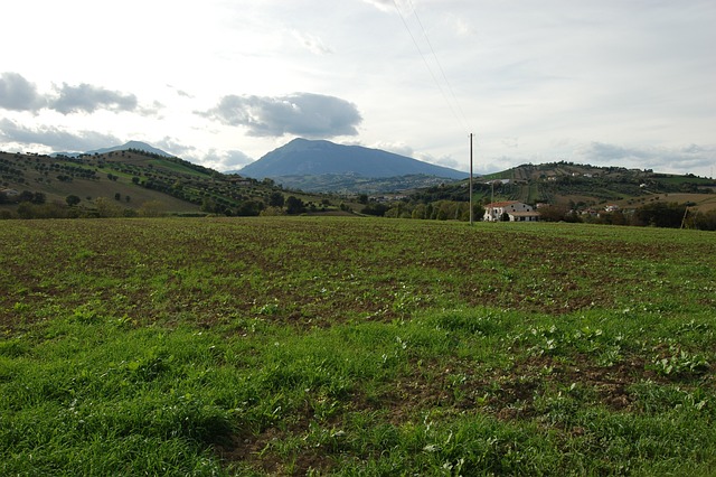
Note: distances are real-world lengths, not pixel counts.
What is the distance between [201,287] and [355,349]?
335 inches

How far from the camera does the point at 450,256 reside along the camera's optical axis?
21.7 metres

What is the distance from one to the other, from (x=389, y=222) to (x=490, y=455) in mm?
56574

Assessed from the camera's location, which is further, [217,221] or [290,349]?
[217,221]

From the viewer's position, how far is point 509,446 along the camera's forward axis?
4.68 m

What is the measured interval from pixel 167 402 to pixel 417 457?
136 inches

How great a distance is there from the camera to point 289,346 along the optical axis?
25.5ft

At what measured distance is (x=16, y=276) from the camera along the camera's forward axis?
53.7 ft

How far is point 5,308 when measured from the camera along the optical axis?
11.4 meters

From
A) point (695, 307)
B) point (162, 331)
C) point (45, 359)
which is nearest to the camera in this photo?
point (45, 359)

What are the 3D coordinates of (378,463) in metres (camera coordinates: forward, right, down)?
(4.49, 0.24, 2.57)

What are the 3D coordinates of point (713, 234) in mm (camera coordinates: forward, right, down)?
(44250, 40128, -442)

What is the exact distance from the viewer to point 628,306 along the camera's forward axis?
10.6m

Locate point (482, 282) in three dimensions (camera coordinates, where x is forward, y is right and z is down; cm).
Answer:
(1465, 467, 165)

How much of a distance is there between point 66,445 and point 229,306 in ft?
22.4

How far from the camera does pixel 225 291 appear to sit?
13.5 metres

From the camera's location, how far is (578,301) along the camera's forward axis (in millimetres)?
11547

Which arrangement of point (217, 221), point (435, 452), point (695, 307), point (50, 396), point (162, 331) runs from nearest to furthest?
point (435, 452), point (50, 396), point (162, 331), point (695, 307), point (217, 221)

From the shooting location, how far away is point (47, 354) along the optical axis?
7.56 m

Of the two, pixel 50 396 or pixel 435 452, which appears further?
pixel 50 396

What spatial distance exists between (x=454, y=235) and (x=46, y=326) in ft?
105

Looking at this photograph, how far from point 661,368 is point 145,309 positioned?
12.0 m

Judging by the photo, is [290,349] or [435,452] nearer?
[435,452]
